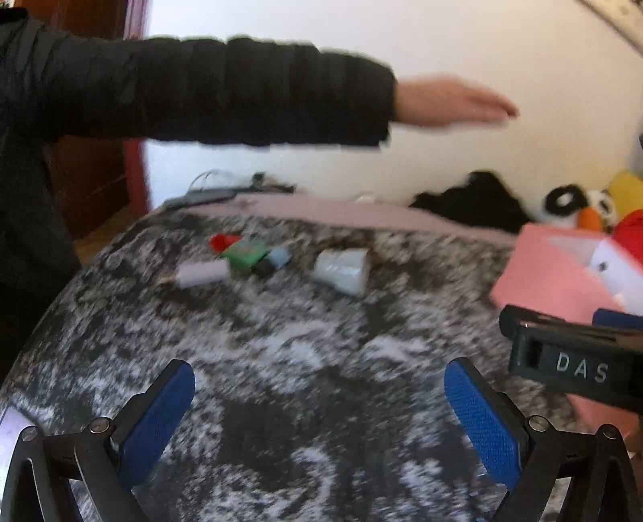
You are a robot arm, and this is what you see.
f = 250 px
Identify whichever of the point at [229, 210] and the point at [555, 345] lies farther from the camera. Format: JSON
=> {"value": "point at [229, 210]"}
Identify whichever of the point at [192, 150] and the point at [400, 331] lies farther from the camera. Format: JSON
=> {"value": "point at [192, 150]"}
Identify whichever of the point at [349, 437] and the point at [436, 351] lies farther from the camera. Format: JSON
=> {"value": "point at [436, 351]"}
The point at [297, 299] — depth? (Unit: metres) Format: JSON
=> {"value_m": 0.352}
